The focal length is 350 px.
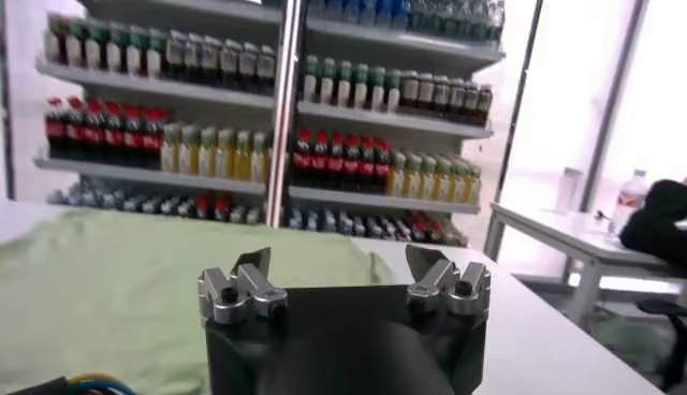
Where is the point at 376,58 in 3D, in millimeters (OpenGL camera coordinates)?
(138, 670, -1675)

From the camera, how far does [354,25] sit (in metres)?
1.468

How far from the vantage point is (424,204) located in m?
1.556

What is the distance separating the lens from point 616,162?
7.321 feet

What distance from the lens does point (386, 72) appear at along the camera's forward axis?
1.522 m

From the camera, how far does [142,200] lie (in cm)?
152.7

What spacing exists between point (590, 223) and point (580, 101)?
1285 mm

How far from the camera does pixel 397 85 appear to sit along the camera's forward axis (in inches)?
59.93

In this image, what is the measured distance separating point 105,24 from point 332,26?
88.1 centimetres

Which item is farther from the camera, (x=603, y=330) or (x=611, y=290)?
(x=611, y=290)

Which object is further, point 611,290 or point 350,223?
point 611,290

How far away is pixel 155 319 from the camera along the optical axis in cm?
38.8

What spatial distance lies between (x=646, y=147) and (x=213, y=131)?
2585 millimetres

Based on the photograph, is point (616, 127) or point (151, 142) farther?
point (616, 127)

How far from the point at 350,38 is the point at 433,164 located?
0.651 m

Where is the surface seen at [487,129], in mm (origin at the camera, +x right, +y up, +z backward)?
(633, 313, -1579)

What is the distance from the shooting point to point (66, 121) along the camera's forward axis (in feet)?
4.456

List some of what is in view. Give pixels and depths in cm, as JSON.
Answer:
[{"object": "shirt", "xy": [118, 279], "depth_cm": 45.5}]
